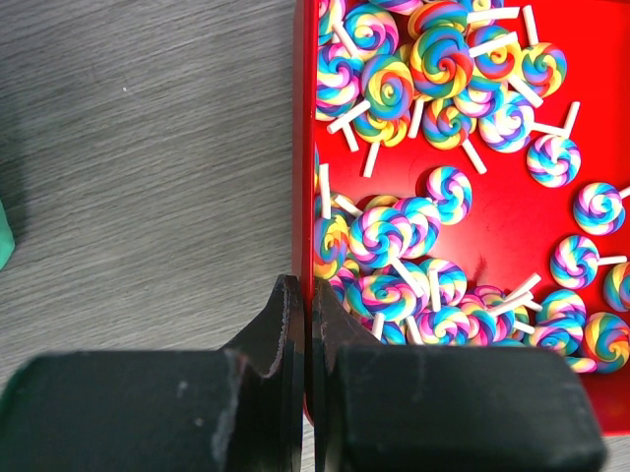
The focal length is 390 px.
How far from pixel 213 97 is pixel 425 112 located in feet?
0.34

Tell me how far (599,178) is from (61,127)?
26.9cm

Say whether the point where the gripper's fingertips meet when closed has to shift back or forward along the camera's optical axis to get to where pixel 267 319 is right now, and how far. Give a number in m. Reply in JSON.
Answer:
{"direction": "back", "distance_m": 0.051}

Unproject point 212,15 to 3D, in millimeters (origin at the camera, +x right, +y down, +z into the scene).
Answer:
(-51, -110, 188)

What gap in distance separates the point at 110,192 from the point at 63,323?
0.07m

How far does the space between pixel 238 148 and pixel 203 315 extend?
0.09 meters

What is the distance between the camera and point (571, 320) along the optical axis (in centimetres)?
18.7

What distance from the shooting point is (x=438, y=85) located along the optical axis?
160 mm

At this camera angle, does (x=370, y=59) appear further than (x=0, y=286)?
No

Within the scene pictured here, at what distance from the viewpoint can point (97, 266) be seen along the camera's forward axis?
0.20 m

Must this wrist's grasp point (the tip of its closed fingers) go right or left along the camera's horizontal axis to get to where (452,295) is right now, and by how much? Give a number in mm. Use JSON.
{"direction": "right", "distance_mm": 64}

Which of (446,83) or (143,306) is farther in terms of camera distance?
(143,306)

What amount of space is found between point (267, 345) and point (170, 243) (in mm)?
138

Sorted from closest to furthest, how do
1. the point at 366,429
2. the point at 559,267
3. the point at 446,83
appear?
the point at 366,429 → the point at 446,83 → the point at 559,267

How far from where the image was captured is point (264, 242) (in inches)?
8.02

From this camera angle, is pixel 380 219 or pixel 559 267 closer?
pixel 380 219

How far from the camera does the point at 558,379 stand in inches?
1.31

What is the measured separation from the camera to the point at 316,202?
6.20 inches

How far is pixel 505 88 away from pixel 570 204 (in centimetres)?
6.7

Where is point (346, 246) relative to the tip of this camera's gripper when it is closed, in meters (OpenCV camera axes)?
(0.016, -0.015, 0.011)

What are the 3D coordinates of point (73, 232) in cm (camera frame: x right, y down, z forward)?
(-12.5, -0.3, 19.8)

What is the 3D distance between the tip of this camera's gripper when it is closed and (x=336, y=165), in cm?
5.6

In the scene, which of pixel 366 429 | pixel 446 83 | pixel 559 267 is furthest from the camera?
pixel 559 267

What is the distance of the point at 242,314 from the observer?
208 mm

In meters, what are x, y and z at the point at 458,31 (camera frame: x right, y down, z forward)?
(0.058, -0.084, 0.155)

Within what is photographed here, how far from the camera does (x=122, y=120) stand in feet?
0.63

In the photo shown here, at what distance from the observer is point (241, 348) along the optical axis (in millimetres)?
79
